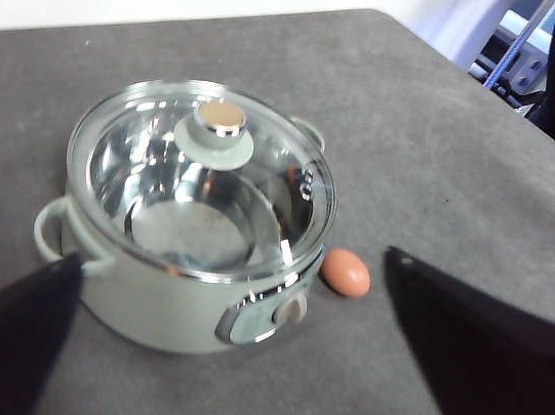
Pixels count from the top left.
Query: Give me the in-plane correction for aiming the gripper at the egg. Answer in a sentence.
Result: The lateral and vertical move bringing the gripper in line with the egg is 0.119 metres right and 0.207 metres down.
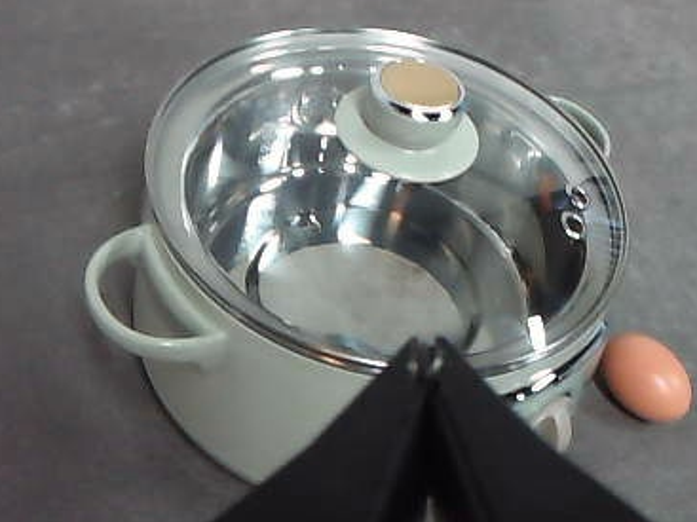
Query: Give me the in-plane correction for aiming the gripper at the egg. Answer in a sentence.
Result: The lateral and vertical move bringing the gripper in line with the egg is 0.130 metres right and 0.207 metres down.
